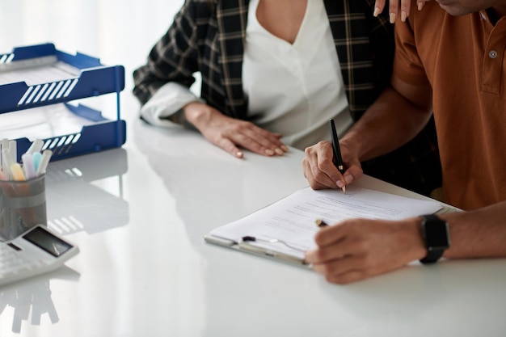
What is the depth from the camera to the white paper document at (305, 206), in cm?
183.7
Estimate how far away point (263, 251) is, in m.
1.74
